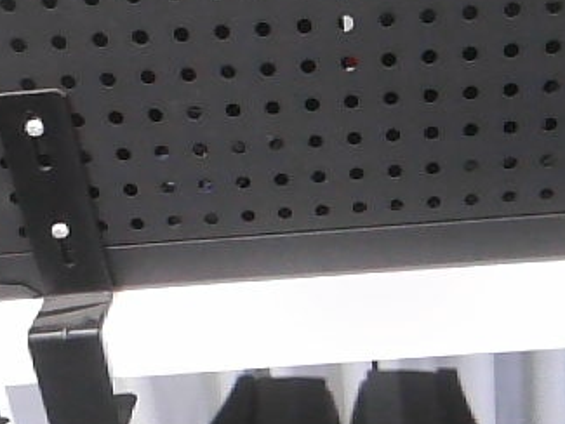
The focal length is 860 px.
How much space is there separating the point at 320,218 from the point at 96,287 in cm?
10.5

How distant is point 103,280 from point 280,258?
0.258ft

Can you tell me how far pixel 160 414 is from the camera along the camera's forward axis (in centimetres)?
133.3

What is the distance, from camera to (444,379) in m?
0.107

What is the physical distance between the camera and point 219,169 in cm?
36.3

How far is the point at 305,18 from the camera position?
332 mm

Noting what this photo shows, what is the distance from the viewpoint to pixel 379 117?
1.139 ft

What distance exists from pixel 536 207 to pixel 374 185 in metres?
0.070

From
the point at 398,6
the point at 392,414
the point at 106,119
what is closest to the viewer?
the point at 392,414

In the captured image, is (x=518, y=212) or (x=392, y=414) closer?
(x=392, y=414)

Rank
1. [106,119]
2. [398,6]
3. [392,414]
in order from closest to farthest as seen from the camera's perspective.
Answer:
[392,414]
[398,6]
[106,119]

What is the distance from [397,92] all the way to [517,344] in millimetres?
117

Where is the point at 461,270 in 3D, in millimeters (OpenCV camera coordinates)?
(79, 26, 376)

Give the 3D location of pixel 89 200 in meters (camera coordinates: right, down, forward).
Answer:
(-0.081, -0.005, 0.371)

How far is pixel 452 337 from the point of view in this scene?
36.0 cm

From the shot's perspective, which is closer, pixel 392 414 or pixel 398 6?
pixel 392 414

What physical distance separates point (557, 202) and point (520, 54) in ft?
0.222

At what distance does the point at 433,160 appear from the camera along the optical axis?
35.4 cm

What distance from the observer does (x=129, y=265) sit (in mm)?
386

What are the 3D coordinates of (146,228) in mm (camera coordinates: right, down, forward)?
(-58, 7, 377)

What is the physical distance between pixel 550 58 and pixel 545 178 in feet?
0.169

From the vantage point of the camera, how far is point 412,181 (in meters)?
0.358
